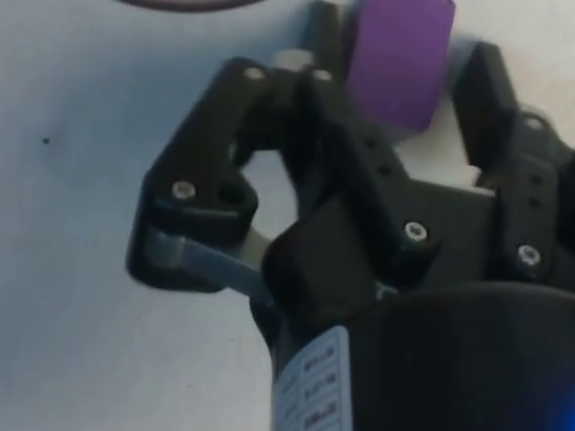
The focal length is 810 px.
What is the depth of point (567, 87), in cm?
26.8
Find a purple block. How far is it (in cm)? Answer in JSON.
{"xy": [398, 64], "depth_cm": 23.3}
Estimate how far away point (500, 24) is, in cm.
25.3
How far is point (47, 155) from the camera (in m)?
0.273
